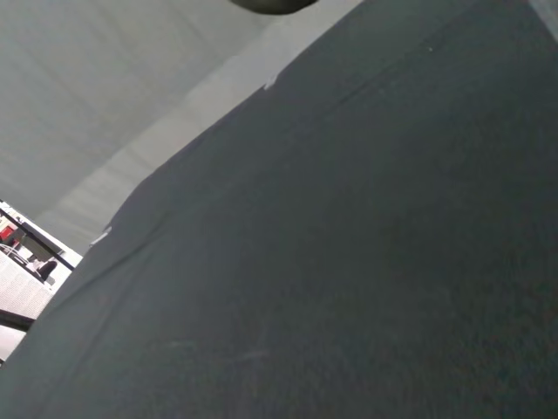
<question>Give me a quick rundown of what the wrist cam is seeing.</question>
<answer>A dark, fabric-like surface with a few creases fills most of the frame, with a plain grey area at the upper left. A bright, cluttered patch of background with some red and black items shows at the left edge. A dark rounded shape pokes in at the top.</answer>
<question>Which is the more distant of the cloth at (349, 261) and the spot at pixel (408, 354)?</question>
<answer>The cloth at (349, 261)</answer>
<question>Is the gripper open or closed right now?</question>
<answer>Can't tell, since the jaws aren't clearly visible in this view.</answer>
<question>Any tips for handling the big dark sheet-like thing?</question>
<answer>Pinch an edge or fold, lift gently.</answer>
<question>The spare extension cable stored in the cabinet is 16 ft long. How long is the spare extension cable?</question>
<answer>The spare extension cable is 16 ft long.</answer>
